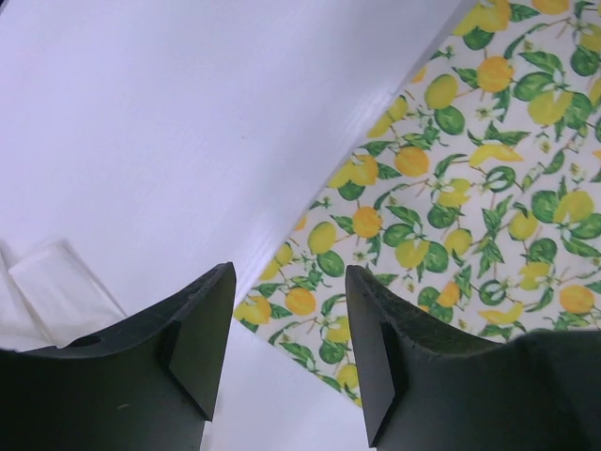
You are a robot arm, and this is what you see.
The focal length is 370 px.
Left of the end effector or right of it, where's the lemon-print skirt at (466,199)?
right
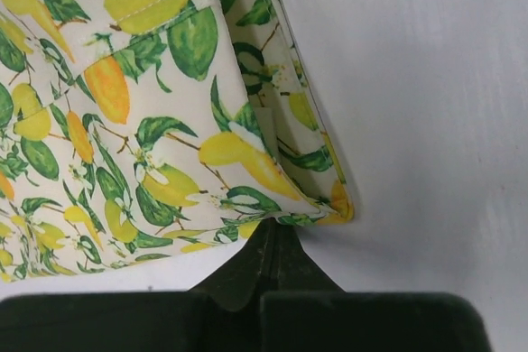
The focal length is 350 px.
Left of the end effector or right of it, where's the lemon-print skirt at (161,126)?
left
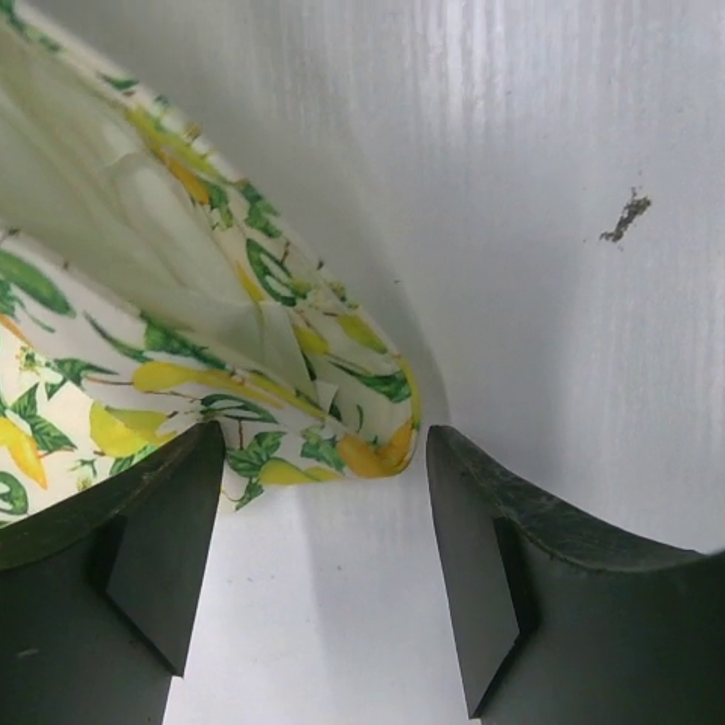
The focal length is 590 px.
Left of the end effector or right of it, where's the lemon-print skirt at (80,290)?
left
